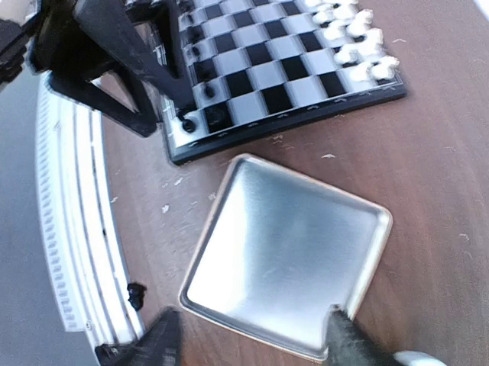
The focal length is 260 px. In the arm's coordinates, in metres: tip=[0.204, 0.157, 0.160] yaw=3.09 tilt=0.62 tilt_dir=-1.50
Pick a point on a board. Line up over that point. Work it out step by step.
Board: at (267, 74)
Going straight down, the gripper lands at: (267, 267)
Error right in the picture ≈ 0.009 m
Error up in the picture ≈ 0.200 m
Picture right, in the arm's axes = (cos(yaw), sin(yaw)) = (cos(3.09), sin(3.09)) = (-0.999, 0.052)
Picture up, in the arm's axes = (-sin(yaw), cos(yaw)) = (-0.052, -0.999)
Move = error right · picture right + error up · picture up = 0.009 · (-0.999, 0.052) + 0.200 · (-0.052, -0.999) = (-0.019, -0.199) m
Target = tip + move = (0.204, 0.157) + (-0.019, -0.199) = (0.185, -0.042) m
Length of the move = √((-0.019)² + (-0.199)²) = 0.200 m
Lined up before the move (within 0.02 m)? 0.200 ≥ 0.02, so no
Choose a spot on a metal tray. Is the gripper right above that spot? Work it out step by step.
Metal tray: at (291, 245)
Going straight down, the gripper lands at: (267, 267)
Error right in the picture ≈ 0.024 m
Error up in the picture ≈ 0.021 m
Picture right, in the arm's axes = (cos(yaw), sin(yaw)) = (cos(3.09), sin(3.09)) = (-0.999, 0.052)
Picture up, in the arm's axes = (-sin(yaw), cos(yaw)) = (-0.052, -0.999)
Move = error right · picture right + error up · picture up = 0.024 · (-0.999, 0.052) + 0.021 · (-0.052, -0.999) = (-0.025, -0.020) m
Target = tip + move = (0.204, 0.157) + (-0.025, -0.020) = (0.179, 0.137) m
Length of the move = √((-0.025)² + (-0.020)²) = 0.032 m
Lined up (within 0.02 m)? 0.032 ≥ 0.02, so no
